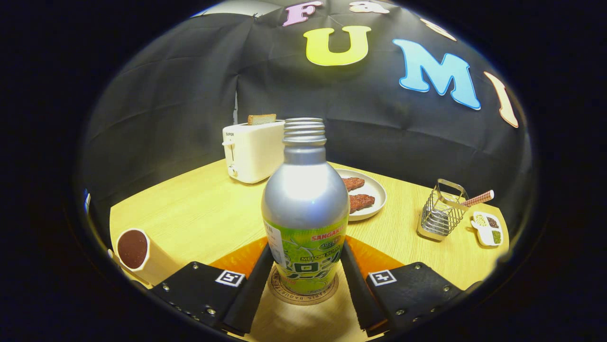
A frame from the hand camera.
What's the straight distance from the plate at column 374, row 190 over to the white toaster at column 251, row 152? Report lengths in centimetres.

About 29.6 centimetres, straight-line.

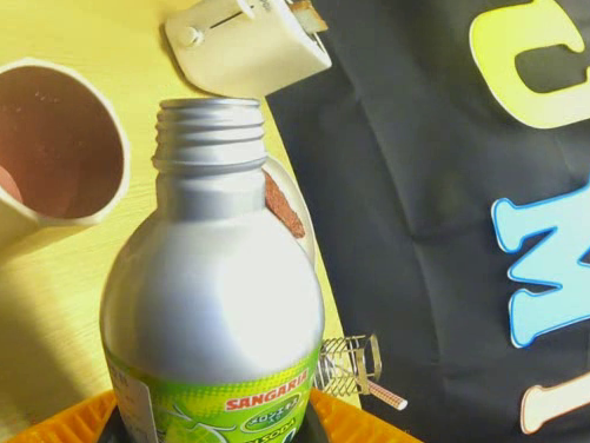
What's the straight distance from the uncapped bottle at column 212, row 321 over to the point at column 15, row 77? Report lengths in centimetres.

About 14.8 centimetres, straight-line.

